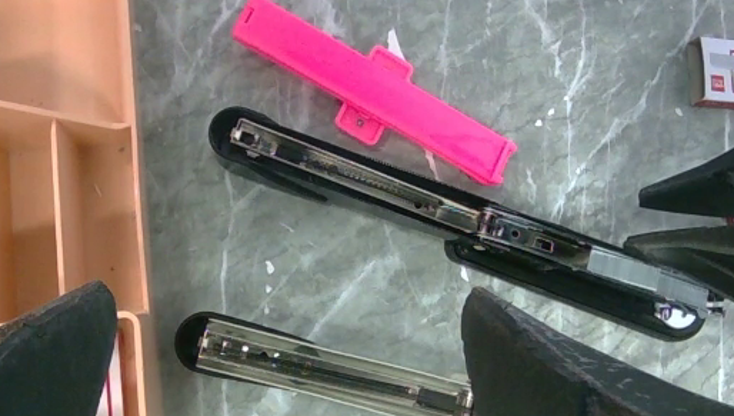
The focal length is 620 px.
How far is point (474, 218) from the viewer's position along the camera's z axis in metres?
0.314

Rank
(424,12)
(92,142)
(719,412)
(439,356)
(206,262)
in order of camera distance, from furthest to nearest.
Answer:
1. (424,12)
2. (439,356)
3. (206,262)
4. (92,142)
5. (719,412)

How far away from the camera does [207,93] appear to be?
1.029 feet

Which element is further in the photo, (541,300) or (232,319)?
(541,300)

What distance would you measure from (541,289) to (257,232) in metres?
0.155

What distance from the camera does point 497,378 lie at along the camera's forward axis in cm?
12.2

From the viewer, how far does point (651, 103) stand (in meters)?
0.383

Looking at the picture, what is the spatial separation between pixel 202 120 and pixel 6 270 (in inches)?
4.60

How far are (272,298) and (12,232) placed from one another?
0.412 feet

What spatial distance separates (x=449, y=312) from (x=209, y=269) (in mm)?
128

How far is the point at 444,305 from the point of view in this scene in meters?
0.332

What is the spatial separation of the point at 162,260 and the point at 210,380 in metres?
0.064

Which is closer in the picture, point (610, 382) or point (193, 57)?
point (610, 382)

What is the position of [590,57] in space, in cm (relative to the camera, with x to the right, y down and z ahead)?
(13.0, -8.8, 37.7)

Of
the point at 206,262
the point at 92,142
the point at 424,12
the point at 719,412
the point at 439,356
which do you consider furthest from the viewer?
the point at 424,12

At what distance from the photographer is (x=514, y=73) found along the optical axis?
362mm

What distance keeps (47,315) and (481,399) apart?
0.293ft

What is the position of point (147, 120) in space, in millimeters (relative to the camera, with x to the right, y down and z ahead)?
(-111, -44, 304)

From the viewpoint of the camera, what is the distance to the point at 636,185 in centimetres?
37.3

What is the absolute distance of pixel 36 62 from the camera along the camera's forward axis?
268mm

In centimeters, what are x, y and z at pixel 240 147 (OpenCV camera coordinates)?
(-6.1, -2.8, 29.0)

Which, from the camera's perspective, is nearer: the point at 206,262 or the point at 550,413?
the point at 550,413

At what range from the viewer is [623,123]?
376 millimetres
